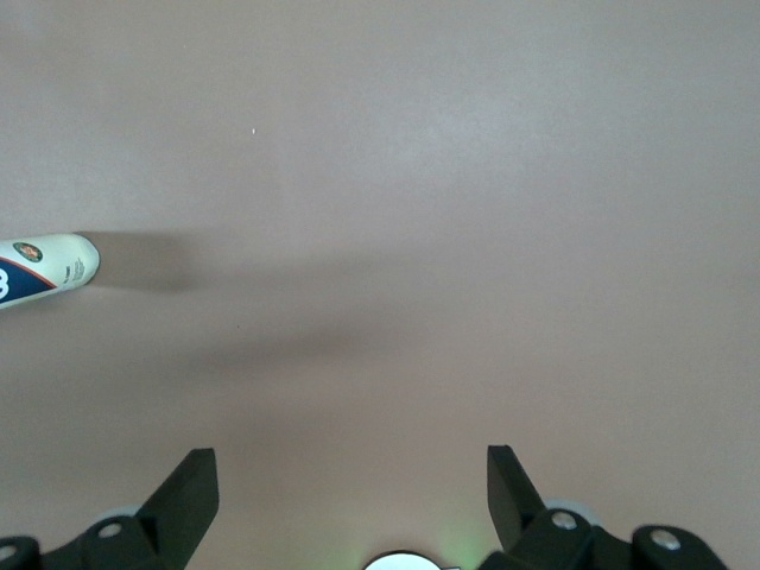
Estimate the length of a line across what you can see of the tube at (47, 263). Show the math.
Physical size ≈ 7.1 cm
Endpoints: (45, 235), (51, 293)
Size in pixels = √((51 - 45)² + (293 - 235)²) = 58 px
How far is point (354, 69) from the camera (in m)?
0.564
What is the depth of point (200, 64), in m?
0.565
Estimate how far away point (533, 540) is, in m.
0.099
